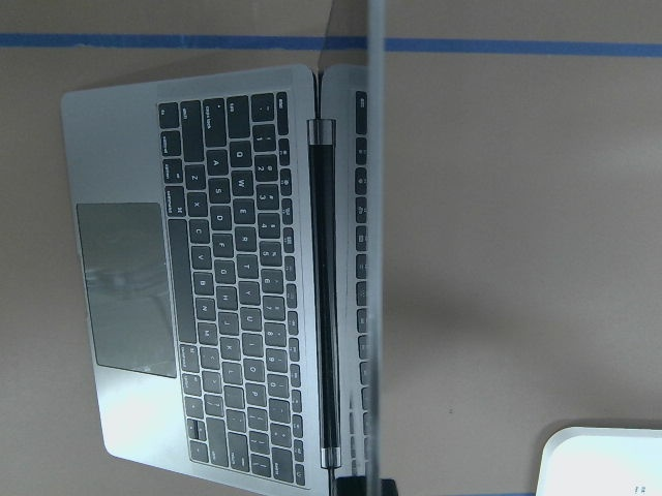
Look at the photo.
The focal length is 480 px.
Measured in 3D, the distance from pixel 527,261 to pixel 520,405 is 4.9 in.
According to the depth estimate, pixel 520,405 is 16.0 in from the camera.
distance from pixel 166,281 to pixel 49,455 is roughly 8.2 in
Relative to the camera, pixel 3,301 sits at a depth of 15.7 in.
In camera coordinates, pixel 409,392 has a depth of 15.8 in.
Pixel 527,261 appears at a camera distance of 15.1 in.
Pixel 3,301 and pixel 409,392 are 13.7 in apart.
